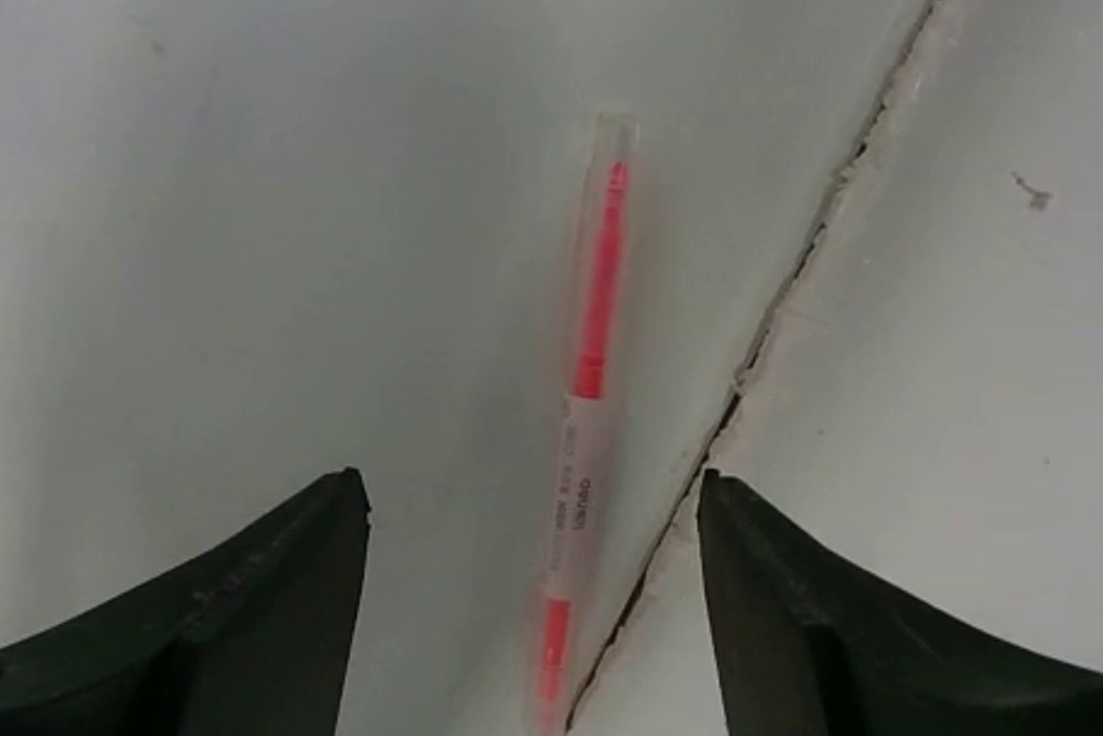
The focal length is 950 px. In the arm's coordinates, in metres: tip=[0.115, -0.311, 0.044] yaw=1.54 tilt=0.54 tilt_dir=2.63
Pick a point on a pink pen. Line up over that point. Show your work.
Pink pen: at (603, 219)
Where the gripper would land: (480, 393)
Error right in the picture ≈ 0.025 m
Error up in the picture ≈ 0.033 m
Picture right, in the arm's axes = (cos(yaw), sin(yaw)) = (cos(1.54), sin(1.54)) = (0.031, 1.000)
Picture up, in the arm's axes = (-sin(yaw), cos(yaw)) = (-1.000, 0.031)
Move = error right · picture right + error up · picture up = 0.025 · (0.031, 1.000) + 0.033 · (-1.000, 0.031) = (-0.032, 0.026) m
New position = tip + move = (0.115, -0.311) + (-0.032, 0.026) = (0.083, -0.285) m
Distance to move = √((-0.032)² + 0.026²) = 0.041 m
Already lined up (within 0.02 m)? 0.041 ≥ 0.02, so no
